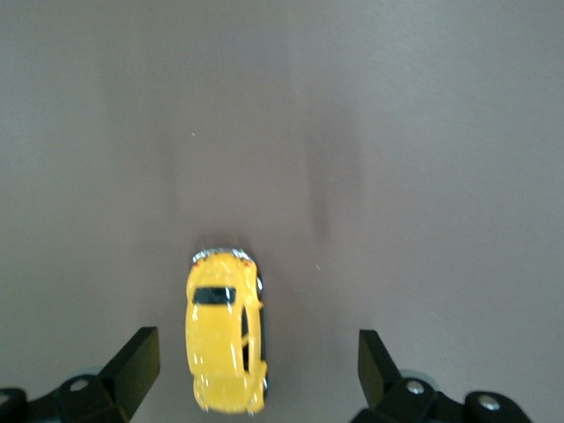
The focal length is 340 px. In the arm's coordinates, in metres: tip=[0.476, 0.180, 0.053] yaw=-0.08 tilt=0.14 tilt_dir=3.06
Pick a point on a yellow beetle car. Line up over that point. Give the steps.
Yellow beetle car: pixel (227, 366)
Where the gripper would land: (280, 292)
Gap right in the image ~ -0.026 m
Gap up in the image ~ -0.032 m
Image right, in the arm's axes = (cos(yaw), sin(yaw)) = (cos(-0.08), sin(-0.08)) = (0.997, -0.080)
Image up, in the arm's axes = (-sin(yaw), cos(yaw)) = (0.080, 0.997)
Move = gap right * image right + gap up * image up = -0.026 * (0.997, -0.080) + (-0.032) * (0.080, 0.997) = (-0.028, -0.030) m
Target = tip + move = (0.476, 0.180) + (-0.028, -0.030) = (0.448, 0.150) m
Distance to move = sqrt((-0.028)**2 + (-0.030)**2) = 0.041 m
Lined up to begin with (within 0.02 m)? 0.041 >= 0.02, so no
